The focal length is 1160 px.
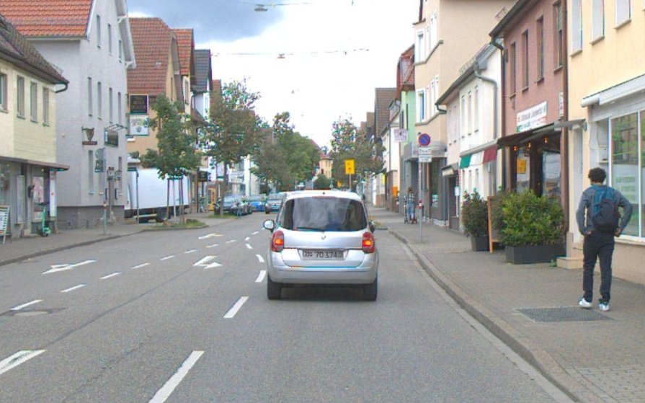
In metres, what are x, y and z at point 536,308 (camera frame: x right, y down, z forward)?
(2.79, 1.33, 15.10)

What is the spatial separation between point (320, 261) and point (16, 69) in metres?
26.2

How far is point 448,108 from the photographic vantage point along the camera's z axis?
48.6 meters

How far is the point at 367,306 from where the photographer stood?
16448mm

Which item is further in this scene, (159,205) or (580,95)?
(159,205)

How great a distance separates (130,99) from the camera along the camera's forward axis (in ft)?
203

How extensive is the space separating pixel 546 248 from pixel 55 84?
27.5m

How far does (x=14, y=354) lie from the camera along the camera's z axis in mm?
11459

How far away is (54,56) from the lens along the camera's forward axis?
166 ft

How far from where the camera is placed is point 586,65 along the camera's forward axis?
70.1 feet

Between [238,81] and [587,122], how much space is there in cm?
5925

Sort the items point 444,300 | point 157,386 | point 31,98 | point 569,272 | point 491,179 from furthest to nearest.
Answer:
1. point 31,98
2. point 491,179
3. point 569,272
4. point 444,300
5. point 157,386

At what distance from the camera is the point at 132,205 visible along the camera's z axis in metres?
66.3

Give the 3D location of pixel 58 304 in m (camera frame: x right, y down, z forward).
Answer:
(-3.77, 1.40, 16.72)

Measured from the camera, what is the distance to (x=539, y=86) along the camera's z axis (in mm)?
26814

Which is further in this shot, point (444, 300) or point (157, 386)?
point (444, 300)

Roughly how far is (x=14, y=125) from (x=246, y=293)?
77.7 feet

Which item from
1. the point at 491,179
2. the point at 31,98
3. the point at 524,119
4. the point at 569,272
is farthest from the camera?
the point at 31,98

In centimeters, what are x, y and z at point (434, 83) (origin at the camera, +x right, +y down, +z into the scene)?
(542, -544, 5601)

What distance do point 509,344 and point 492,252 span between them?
16756 mm

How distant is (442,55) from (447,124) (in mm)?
4749

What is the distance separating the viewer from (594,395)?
8.99 metres

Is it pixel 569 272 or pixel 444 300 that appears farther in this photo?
pixel 569 272
